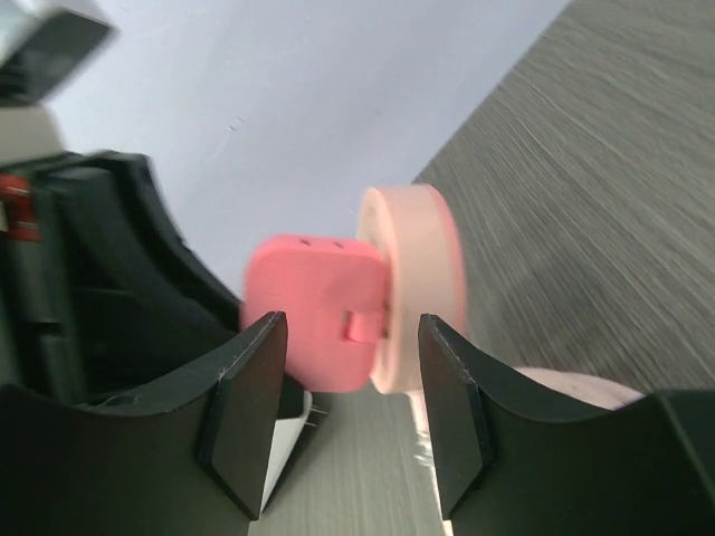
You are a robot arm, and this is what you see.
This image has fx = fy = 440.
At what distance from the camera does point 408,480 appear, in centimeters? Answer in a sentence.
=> From where the picture was taken, point 408,480 is about 26.5 centimeters away.
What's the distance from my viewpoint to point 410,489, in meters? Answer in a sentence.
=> Looking through the camera, point 410,489 is about 0.261 meters away.
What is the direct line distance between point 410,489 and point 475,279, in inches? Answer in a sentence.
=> Point 475,279 lies at a distance from point 410,489 of about 5.4 inches.
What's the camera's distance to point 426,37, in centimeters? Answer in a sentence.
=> In this image, the depth of point 426,37 is roughly 39.8 centimeters.
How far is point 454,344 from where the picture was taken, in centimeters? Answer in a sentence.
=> Along the camera's viewing axis, point 454,344 is 10.8 centimeters out.
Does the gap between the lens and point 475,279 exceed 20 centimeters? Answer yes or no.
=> yes
